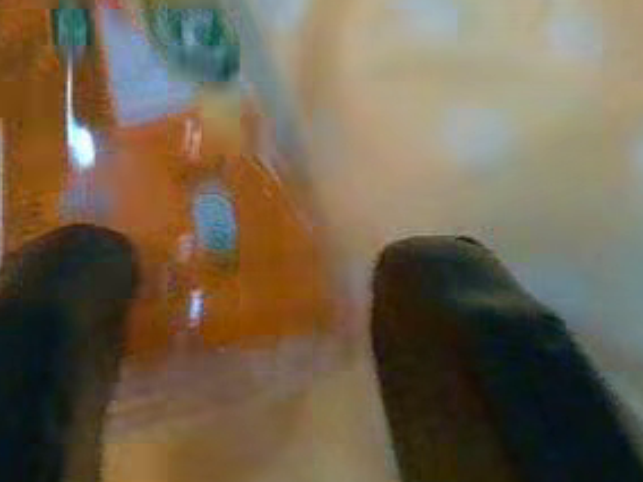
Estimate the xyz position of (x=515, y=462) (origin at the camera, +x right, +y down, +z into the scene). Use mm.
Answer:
(13, 15, 68)

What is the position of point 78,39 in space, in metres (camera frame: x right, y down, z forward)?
(-0.033, -0.027, 0.120)

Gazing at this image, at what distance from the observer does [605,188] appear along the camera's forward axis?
0.481ft

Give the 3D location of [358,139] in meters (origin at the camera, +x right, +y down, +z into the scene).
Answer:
(0.005, -0.016, 0.148)

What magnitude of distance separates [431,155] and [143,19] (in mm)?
51

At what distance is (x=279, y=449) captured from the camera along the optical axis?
12.8 cm

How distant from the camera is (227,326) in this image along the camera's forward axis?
0.394 feet

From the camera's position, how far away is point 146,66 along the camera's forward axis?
122 mm

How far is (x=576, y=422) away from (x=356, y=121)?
0.286 feet

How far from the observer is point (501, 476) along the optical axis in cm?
6.9

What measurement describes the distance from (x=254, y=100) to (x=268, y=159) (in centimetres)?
1.1

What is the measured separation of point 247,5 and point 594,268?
7.0 centimetres

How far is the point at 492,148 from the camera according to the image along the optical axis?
149 millimetres

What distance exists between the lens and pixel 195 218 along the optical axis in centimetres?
11.9

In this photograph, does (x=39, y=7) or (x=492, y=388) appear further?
(x=39, y=7)

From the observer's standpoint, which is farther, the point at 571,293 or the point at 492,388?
the point at 571,293

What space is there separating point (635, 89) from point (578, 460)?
3.98 inches

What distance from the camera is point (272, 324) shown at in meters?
0.12

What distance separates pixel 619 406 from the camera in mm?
72
